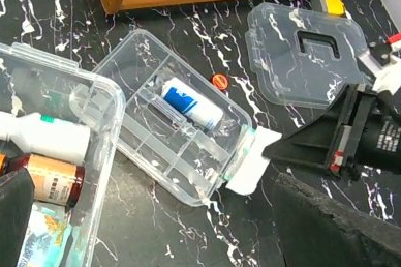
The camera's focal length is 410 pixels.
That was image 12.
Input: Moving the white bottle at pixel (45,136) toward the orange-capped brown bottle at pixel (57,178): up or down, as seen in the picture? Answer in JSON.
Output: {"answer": "down"}
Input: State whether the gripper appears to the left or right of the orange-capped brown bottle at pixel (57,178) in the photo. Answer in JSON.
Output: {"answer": "right"}
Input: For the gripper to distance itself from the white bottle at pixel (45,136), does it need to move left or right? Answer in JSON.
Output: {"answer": "right"}
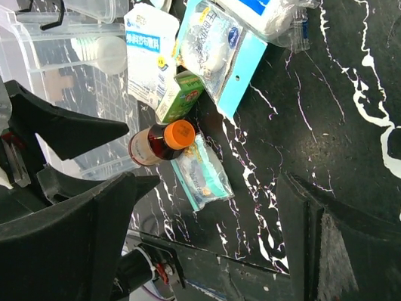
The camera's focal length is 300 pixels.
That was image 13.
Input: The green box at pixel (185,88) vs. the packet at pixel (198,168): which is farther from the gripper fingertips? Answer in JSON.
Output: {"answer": "packet"}
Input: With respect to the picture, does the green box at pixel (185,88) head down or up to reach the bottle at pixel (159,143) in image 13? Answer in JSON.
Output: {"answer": "down"}
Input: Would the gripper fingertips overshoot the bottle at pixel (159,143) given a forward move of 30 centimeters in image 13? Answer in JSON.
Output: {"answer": true}
